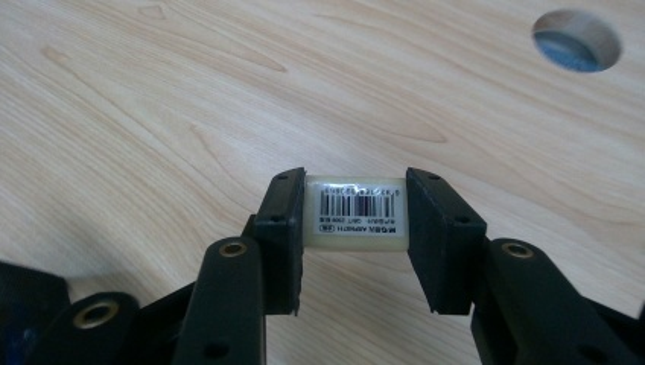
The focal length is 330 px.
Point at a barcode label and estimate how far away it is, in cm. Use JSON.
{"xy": [359, 209], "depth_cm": 10.3}
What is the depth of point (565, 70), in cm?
18.8
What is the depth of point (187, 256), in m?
0.153
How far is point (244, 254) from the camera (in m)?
0.071
